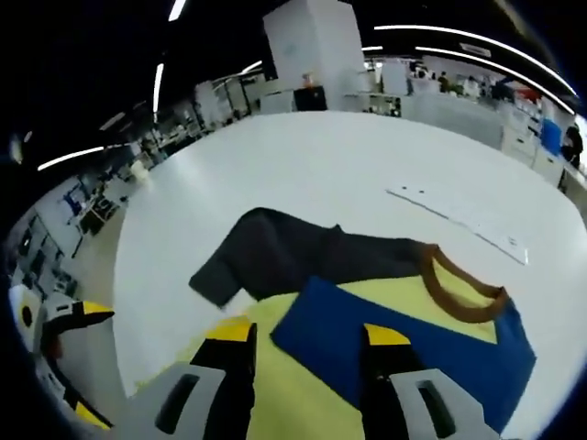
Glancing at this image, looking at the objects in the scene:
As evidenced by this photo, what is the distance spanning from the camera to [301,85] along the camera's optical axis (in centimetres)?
215.2

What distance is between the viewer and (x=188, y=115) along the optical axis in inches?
143.10

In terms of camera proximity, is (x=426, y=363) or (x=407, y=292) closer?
(x=426, y=363)

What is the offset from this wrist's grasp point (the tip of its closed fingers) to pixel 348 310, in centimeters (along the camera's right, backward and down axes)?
(3.4, -5.6, 2.1)

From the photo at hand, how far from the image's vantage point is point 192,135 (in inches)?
154.29

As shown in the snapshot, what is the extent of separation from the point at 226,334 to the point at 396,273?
19.3 cm

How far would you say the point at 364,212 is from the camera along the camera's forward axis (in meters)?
0.29

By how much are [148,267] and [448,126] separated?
113.8cm

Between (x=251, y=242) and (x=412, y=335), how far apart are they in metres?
0.25

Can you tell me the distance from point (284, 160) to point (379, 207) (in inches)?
12.01

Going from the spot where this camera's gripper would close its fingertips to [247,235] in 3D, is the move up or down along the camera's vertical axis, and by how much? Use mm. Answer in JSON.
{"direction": "up", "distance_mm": 54}

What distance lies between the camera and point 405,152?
16.70 inches

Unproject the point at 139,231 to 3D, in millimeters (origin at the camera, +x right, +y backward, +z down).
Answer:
(-489, -432, -9)

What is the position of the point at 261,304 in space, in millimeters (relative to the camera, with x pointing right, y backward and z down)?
(-47, -206, 79)

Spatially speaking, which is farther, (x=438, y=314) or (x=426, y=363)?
(x=438, y=314)

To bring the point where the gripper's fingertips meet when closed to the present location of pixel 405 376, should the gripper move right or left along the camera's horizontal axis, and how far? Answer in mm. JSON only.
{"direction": "right", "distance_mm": 28}

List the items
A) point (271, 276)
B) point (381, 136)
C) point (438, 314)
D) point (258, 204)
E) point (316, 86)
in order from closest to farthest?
1. point (438, 314)
2. point (271, 276)
3. point (258, 204)
4. point (381, 136)
5. point (316, 86)

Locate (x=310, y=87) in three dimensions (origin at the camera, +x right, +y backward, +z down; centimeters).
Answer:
(9.1, -197.4, -188.5)

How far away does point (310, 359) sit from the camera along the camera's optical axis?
0.500ft

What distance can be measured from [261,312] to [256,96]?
16.484 ft

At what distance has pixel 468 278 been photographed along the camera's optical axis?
0.17 m

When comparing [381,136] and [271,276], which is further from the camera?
[381,136]

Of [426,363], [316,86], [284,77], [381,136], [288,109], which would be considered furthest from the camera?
[284,77]

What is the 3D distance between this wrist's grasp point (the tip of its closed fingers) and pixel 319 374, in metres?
0.07

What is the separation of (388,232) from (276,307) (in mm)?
180

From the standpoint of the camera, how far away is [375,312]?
0.577 feet

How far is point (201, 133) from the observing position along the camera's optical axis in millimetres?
4029
